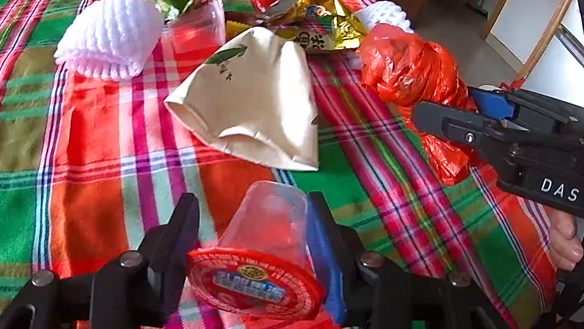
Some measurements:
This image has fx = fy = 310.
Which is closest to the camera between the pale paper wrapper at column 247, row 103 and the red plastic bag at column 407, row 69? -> The red plastic bag is closest.
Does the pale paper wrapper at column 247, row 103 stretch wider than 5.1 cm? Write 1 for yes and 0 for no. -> 1
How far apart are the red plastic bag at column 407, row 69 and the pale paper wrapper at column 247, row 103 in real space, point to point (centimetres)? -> I get 9.6 cm.
